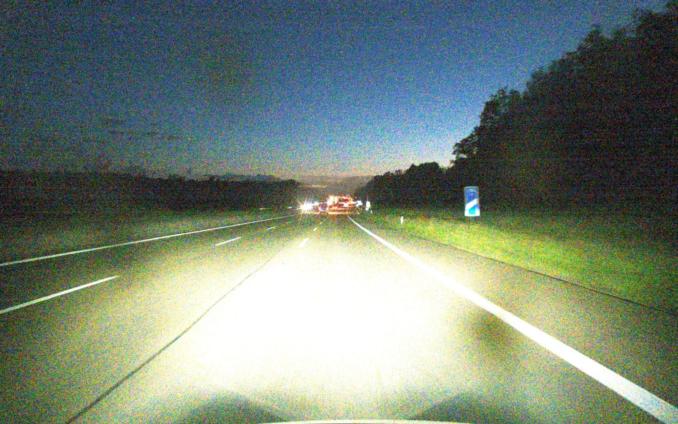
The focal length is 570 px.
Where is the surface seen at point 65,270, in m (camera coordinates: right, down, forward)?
(-6.68, 1.41, 13.66)

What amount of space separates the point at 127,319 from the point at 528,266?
1200 centimetres

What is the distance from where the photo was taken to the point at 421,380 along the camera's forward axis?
17.1 feet

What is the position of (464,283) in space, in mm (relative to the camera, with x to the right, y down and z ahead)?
(2573, 1528, 12179)

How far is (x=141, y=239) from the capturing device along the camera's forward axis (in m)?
25.7

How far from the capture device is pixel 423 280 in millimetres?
12642

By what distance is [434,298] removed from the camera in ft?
33.2

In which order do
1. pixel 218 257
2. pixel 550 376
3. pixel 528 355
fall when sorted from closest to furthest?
pixel 550 376
pixel 528 355
pixel 218 257

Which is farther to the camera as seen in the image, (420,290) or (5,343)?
(420,290)

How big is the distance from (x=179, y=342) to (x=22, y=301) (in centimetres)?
439

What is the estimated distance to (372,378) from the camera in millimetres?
5241

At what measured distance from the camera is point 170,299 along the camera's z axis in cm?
960

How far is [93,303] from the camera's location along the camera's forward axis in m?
9.07

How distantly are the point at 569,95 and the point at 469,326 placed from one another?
193 feet

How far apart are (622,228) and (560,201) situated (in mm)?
8826

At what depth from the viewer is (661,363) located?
5.89 meters

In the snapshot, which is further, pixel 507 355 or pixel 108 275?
pixel 108 275

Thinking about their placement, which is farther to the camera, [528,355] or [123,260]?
[123,260]

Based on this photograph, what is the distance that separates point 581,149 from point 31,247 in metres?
30.6

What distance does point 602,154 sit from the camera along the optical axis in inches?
1405

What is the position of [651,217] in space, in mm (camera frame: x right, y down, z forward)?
(9326, 265, 17343)

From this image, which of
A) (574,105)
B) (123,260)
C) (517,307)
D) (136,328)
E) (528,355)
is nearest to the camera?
(528,355)

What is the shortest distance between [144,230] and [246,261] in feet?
48.4
